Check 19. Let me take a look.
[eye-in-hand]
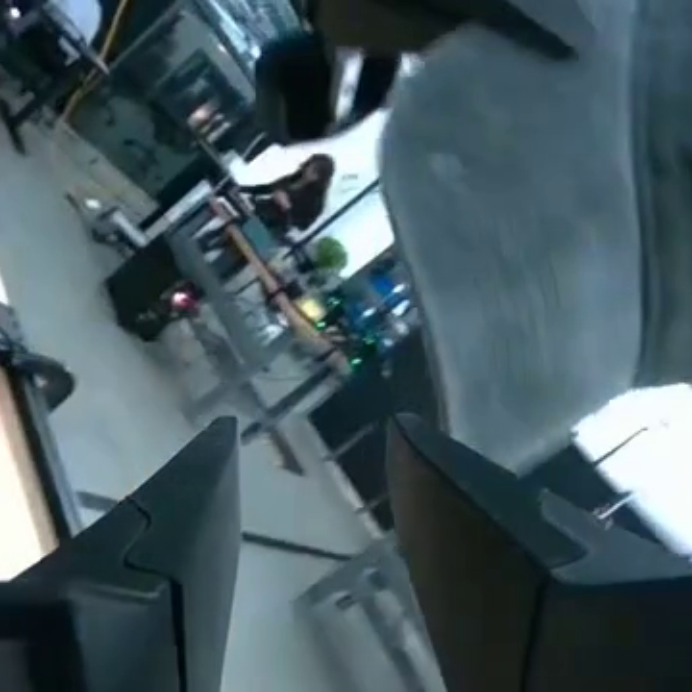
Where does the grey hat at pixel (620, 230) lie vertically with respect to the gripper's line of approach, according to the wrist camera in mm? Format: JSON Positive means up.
{"up_mm": 25}
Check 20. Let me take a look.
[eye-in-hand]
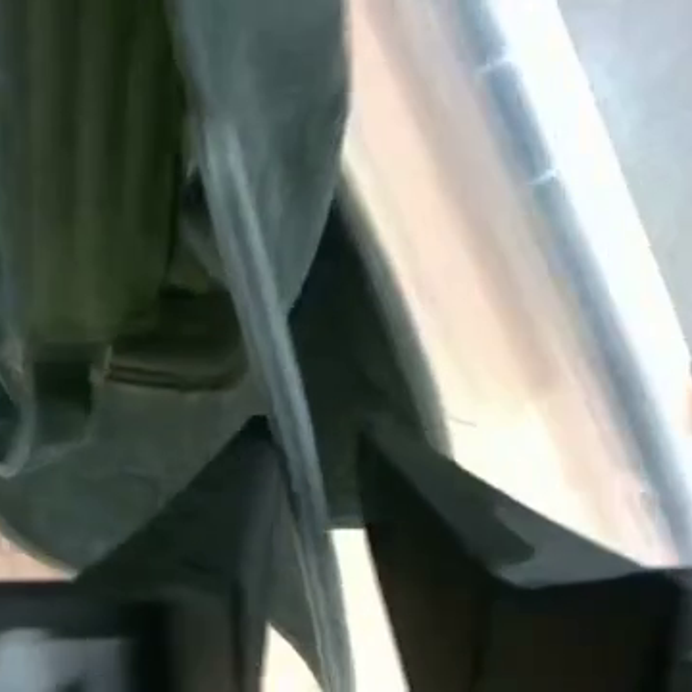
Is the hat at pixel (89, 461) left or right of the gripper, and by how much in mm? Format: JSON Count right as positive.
{"right_mm": -58}
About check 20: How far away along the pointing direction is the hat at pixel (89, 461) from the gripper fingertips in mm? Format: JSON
{"estimate_mm": 51}
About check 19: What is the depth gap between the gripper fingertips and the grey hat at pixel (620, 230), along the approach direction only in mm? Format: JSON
{"estimate_mm": 82}
